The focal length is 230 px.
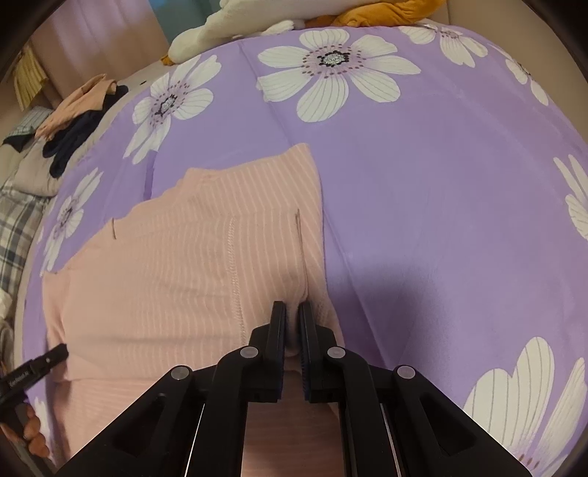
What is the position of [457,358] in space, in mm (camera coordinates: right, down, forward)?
(88, 57, 88)

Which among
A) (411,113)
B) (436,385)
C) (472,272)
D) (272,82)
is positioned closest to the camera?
(436,385)

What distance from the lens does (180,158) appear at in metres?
0.23

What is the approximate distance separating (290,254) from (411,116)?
0.592 ft

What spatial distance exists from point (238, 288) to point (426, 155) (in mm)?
172

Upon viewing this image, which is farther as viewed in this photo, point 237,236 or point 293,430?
point 237,236

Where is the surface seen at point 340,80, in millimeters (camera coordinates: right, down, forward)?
(57, -208, 212)

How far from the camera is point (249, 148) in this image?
20.3cm

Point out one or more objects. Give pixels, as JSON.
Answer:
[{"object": "plaid fabric", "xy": [14, 228]}]

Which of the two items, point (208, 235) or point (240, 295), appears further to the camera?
point (208, 235)

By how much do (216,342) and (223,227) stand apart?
0.241 feet

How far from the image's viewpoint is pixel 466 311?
0.10 m

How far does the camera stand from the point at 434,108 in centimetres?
16.8

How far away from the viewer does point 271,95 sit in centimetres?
23.2

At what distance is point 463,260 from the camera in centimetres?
11.0

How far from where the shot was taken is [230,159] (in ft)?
0.67

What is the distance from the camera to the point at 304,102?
0.21 meters

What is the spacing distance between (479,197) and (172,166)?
0.993 ft
